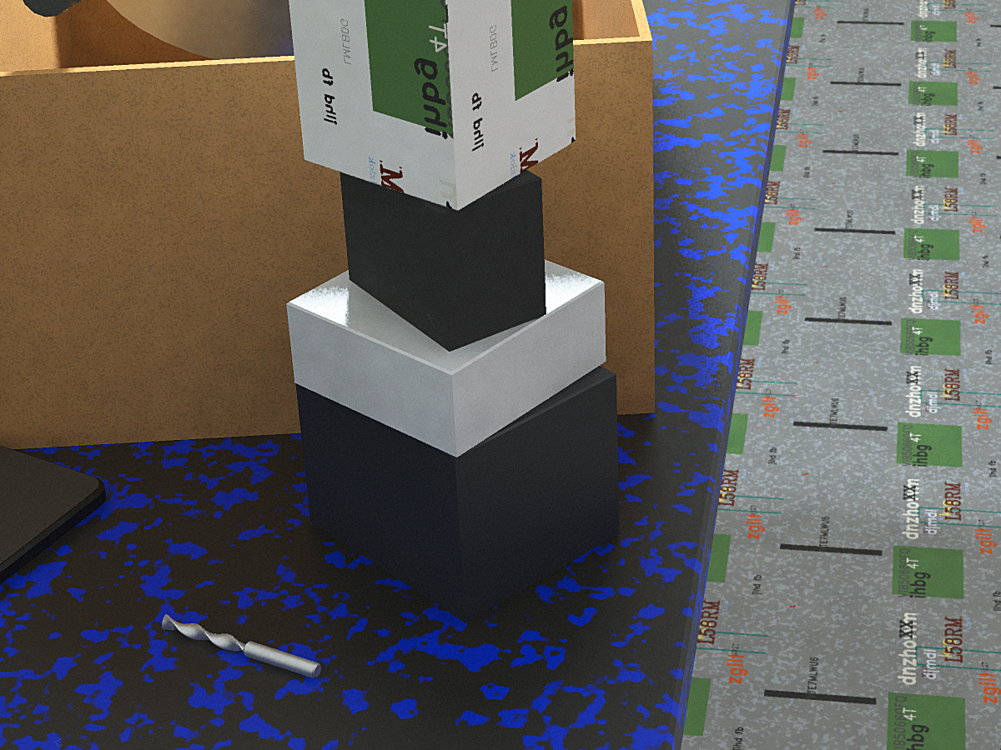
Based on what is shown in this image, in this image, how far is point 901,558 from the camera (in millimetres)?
2220

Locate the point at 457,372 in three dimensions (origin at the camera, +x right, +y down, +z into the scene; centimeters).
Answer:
(-1.5, -0.1, 75.4)

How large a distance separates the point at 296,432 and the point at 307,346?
131mm

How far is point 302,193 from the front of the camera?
870mm

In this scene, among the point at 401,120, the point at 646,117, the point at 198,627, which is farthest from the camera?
the point at 646,117

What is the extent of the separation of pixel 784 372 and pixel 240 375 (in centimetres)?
168.5

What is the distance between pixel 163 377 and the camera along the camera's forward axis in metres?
0.912

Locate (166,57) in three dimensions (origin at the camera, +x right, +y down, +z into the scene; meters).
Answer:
(-0.193, -0.184, 1.260)

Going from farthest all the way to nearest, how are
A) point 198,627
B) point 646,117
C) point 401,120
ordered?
point 646,117 > point 198,627 > point 401,120

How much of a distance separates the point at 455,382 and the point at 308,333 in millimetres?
72

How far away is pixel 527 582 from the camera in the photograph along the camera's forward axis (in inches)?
32.53

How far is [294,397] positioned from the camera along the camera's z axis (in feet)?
3.017

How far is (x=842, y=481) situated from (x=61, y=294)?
156.0cm

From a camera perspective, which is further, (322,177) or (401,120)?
(322,177)

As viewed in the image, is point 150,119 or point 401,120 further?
point 150,119

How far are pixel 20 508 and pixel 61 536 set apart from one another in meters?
0.021

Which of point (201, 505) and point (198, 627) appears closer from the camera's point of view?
point (198, 627)

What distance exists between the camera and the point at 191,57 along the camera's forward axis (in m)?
1.261

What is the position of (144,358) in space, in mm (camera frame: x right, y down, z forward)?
(-148, -7, 907)

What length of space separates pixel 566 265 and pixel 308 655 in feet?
0.655

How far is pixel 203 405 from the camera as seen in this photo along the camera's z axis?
3.017ft

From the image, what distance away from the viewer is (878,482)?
233.9 centimetres

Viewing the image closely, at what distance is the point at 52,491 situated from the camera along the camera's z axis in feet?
2.899
